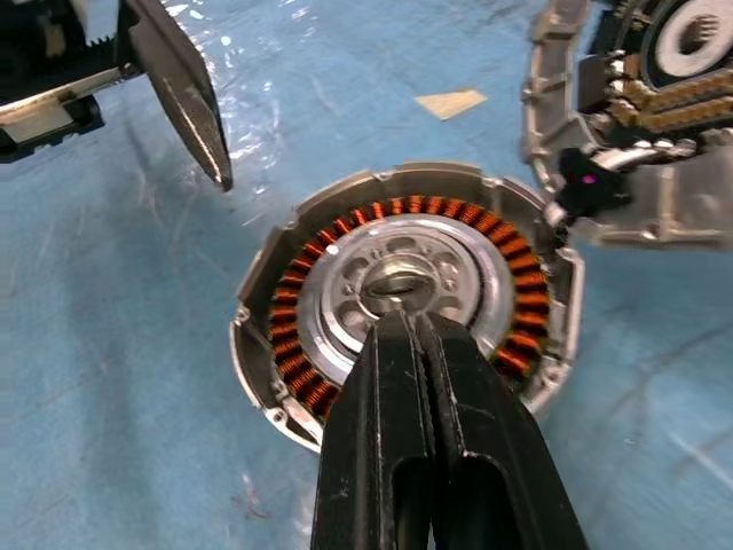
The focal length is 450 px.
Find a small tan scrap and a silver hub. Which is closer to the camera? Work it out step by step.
Small tan scrap: pixel (449, 103), depth ~ 21.2 cm
Silver hub: pixel (395, 281), depth ~ 12.7 cm
Depths: 12.7 < 21.2
Closer to the camera: silver hub
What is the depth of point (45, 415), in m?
0.168
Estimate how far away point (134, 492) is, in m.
0.141
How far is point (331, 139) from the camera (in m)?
0.218
